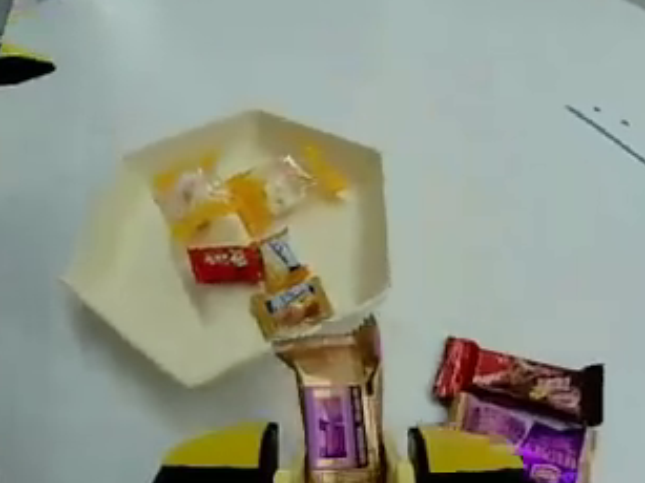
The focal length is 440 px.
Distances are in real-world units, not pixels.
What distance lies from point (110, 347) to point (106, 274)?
0.051 m

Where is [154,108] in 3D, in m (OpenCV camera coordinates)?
(-0.173, -0.135, 0.419)

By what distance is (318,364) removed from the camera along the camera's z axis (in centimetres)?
14.0

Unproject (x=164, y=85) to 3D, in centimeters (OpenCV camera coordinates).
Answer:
(-17.6, -17.2, 45.0)

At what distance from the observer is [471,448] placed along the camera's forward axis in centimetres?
8.6

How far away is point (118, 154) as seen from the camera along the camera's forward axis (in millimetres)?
372

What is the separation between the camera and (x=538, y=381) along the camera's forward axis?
210mm

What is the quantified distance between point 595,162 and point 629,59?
1.038 feet

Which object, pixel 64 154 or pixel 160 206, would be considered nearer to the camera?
pixel 160 206

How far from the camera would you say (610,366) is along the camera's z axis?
22.1cm

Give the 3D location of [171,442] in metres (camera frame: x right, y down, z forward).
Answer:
(-0.081, 0.106, 0.210)

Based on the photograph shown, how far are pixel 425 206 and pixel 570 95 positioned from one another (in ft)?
0.860

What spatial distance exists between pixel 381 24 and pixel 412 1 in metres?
0.119

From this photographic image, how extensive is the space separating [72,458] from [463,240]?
282 mm

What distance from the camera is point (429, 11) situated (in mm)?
567

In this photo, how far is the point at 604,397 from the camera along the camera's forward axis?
0.209 meters

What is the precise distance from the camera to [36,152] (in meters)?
0.388

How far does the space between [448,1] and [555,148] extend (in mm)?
384

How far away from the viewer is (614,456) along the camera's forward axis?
18.5cm

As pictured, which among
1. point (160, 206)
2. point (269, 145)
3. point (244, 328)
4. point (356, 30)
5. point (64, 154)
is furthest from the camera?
point (356, 30)

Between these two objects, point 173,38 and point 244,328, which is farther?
point 173,38

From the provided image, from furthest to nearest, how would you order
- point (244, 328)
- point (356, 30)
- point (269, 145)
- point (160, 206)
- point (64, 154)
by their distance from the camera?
1. point (356, 30)
2. point (64, 154)
3. point (269, 145)
4. point (160, 206)
5. point (244, 328)

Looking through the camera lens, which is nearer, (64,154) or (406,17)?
(64,154)
